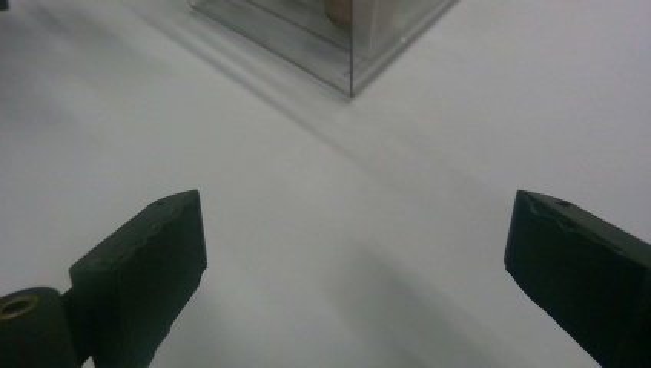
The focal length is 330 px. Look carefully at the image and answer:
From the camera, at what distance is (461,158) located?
0.17m

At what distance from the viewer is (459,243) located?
148 mm

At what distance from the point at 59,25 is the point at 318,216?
263mm

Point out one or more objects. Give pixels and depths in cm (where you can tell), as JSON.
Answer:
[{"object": "clear box", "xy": [338, 46]}, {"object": "white counter", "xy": [321, 230], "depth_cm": 15.5}]

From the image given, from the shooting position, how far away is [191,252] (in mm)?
82

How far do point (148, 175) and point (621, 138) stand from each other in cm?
24.5

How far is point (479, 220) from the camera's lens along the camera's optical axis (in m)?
0.15

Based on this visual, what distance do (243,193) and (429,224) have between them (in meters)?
0.09

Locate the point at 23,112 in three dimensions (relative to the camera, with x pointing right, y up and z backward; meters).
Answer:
(-0.190, 0.046, -0.209)

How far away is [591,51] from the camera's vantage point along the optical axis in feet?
0.65

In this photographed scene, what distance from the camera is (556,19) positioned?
21.5 centimetres

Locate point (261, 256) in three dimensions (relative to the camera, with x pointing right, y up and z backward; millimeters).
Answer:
(-28, -33, -150)

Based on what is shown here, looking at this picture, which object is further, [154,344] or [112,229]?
[112,229]

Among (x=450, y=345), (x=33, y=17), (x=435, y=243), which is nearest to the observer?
(x=450, y=345)

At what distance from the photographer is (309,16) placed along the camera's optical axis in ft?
0.77

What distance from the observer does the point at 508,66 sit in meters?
0.20

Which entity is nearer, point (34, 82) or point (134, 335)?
point (134, 335)

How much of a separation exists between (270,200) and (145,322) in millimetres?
101
